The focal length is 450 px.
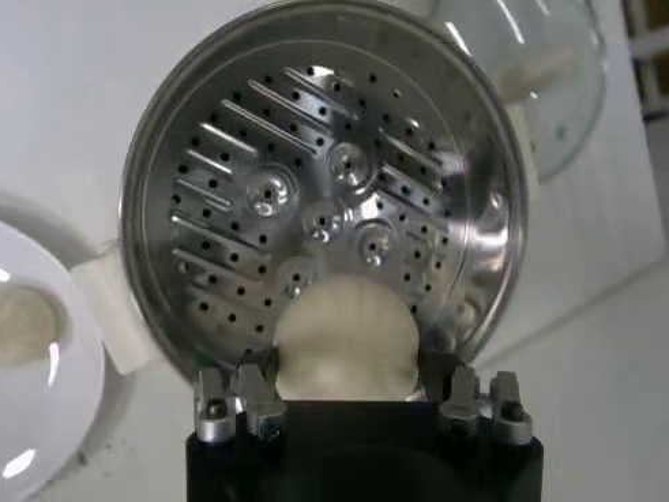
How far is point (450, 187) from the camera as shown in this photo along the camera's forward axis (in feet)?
1.342

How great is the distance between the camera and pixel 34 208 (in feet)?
1.435

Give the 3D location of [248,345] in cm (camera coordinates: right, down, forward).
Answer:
(-7.2, 8.0, 37.8)

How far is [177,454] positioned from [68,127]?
37.0cm

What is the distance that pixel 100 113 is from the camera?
17.65 inches

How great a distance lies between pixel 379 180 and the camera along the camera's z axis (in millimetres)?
392

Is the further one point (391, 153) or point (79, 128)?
point (79, 128)

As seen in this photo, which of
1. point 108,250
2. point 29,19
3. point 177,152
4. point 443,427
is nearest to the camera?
point 443,427

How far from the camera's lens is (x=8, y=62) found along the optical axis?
16.49 inches

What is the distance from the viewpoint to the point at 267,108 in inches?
14.02

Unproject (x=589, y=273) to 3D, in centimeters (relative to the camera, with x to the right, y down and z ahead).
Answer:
(38.1, 3.4, 67.8)

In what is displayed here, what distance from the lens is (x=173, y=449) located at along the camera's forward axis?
50.7 cm

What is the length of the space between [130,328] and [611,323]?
2.005 ft

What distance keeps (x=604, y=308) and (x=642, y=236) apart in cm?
14.2

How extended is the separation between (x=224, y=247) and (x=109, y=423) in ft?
0.897

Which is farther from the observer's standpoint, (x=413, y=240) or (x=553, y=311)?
(x=553, y=311)

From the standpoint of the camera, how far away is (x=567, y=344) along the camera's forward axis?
615 millimetres

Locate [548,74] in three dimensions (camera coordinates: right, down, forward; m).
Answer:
(0.255, -0.210, 0.541)

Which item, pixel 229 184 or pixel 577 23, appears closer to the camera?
pixel 229 184

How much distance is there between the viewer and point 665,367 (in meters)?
0.508

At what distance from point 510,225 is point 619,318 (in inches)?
14.88

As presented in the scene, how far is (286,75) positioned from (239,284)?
171 mm

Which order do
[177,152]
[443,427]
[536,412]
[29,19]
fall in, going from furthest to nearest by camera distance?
[536,412] → [29,19] → [177,152] → [443,427]
